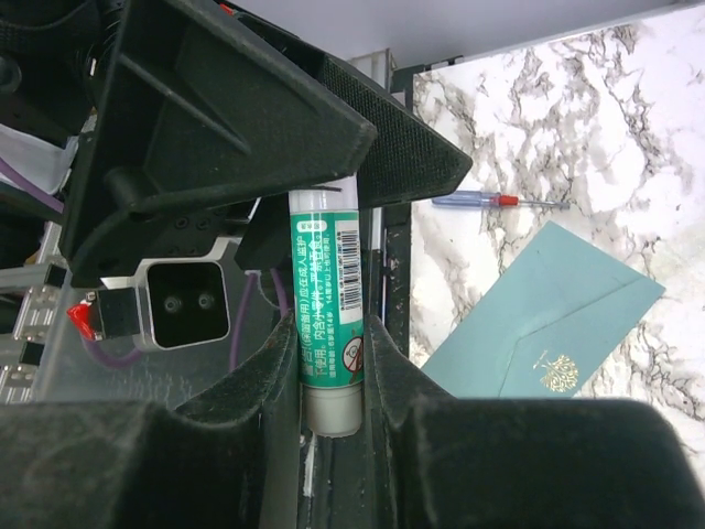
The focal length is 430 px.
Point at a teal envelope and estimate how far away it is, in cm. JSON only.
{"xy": [566, 302], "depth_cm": 37.7}
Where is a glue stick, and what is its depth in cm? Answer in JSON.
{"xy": [324, 214], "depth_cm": 11.2}
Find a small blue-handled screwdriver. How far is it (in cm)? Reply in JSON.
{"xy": [502, 201], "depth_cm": 42.2}
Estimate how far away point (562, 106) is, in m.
0.45
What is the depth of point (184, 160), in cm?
12.3
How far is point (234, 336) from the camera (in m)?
0.49
